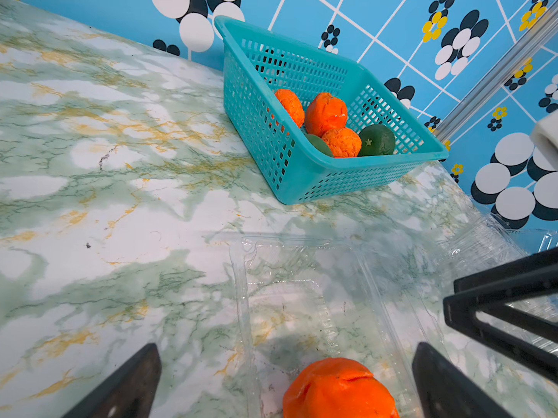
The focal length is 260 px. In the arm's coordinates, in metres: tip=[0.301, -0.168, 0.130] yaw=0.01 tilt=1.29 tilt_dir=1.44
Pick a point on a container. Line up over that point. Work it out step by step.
Container: at (314, 314)
Going straight down, the gripper lands at: (200, 413)
Error right in the image ≈ 0.094 m
Error up in the image ≈ 0.081 m
Image right, in the arm's axes = (cos(yaw), sin(yaw)) = (cos(0.01), sin(0.01)) = (1.000, 0.010)
Image up, in the arm's axes = (-sin(yaw), cos(yaw)) = (-0.010, 1.000)
Move = error right × image right + error up × image up = 0.094 × (1.000, 0.010) + 0.081 × (-0.010, 1.000) = (0.093, 0.082) m
New position = tip + move = (0.301, -0.168) + (0.093, 0.082) = (0.394, -0.086) m
Length of the move = √(0.093² + 0.082²) = 0.124 m
Lined up before the move (within 0.02 m)? 0.124 ≥ 0.02, so no
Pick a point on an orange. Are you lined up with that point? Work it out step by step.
Orange: at (339, 412)
Going straight down, the gripper lands at: (200, 413)
Error right in the image ≈ 0.068 m
Error up in the image ≈ -0.003 m
Image right, in the arm's axes = (cos(yaw), sin(yaw)) = (cos(0.01), sin(0.01)) = (1.000, 0.010)
Image up, in the arm's axes = (-sin(yaw), cos(yaw)) = (-0.010, 1.000)
Move = error right × image right + error up × image up = 0.068 × (1.000, 0.010) + (-0.003) × (-0.010, 1.000) = (0.068, -0.002) m
New position = tip + move = (0.301, -0.168) + (0.068, -0.002) = (0.369, -0.170) m
Length of the move = √(0.068² + (-0.002)²) = 0.068 m
Lined up (within 0.02 m)? 0.068 ≥ 0.02, so no
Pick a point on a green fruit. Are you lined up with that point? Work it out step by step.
Green fruit: at (378, 137)
Going straight down, the gripper lands at: (200, 413)
Error right in the image ≈ 0.214 m
Error up in the image ≈ 0.381 m
Image right, in the arm's axes = (cos(yaw), sin(yaw)) = (cos(0.01), sin(0.01)) = (1.000, 0.010)
Image up, in the arm's axes = (-sin(yaw), cos(yaw)) = (-0.010, 1.000)
Move = error right × image right + error up × image up = 0.214 × (1.000, 0.010) + 0.381 × (-0.010, 1.000) = (0.210, 0.383) m
New position = tip + move = (0.301, -0.168) + (0.210, 0.383) = (0.511, 0.215) m
Length of the move = √(0.210² + 0.383²) = 0.437 m
Lined up (within 0.02 m)? 0.437 ≥ 0.02, so no
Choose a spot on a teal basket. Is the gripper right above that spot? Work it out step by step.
Teal basket: at (270, 62)
Going straight down, the gripper lands at: (200, 413)
Error right in the image ≈ -0.003 m
Error up in the image ≈ 0.414 m
Image right, in the arm's axes = (cos(yaw), sin(yaw)) = (cos(0.01), sin(0.01)) = (1.000, 0.010)
Image up, in the arm's axes = (-sin(yaw), cos(yaw)) = (-0.010, 1.000)
Move = error right × image right + error up × image up = -0.003 × (1.000, 0.010) + 0.414 × (-0.010, 1.000) = (-0.007, 0.414) m
New position = tip + move = (0.301, -0.168) + (-0.007, 0.414) = (0.294, 0.246) m
Length of the move = √((-0.007)² + 0.414²) = 0.414 m
Lined up (within 0.02 m)? 0.414 ≥ 0.02, so no
